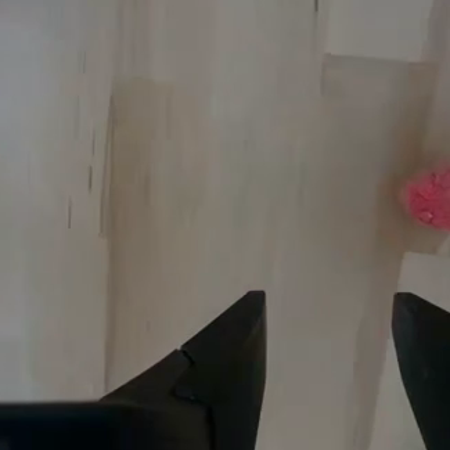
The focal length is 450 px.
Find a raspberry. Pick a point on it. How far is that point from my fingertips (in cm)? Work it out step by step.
Where the fingertips would meet: pixel (331, 316), depth ≈ 11.0 cm
Raspberry: pixel (441, 200), depth ≈ 17.8 cm
Ahead = object depth − fingertip depth = 17.8 − 11.0 = 6.8 cm
Right of the fingertips ≈ 5.0 cm
Down from the fingertips ≈ -3.4 cm
Total distance = √(ahead² + right² + down²) = √(6.8² + 5.0² + (-3.4)²) = 9.1 cm
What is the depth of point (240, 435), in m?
0.077
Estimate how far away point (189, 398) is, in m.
0.059
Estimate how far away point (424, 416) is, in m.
0.090
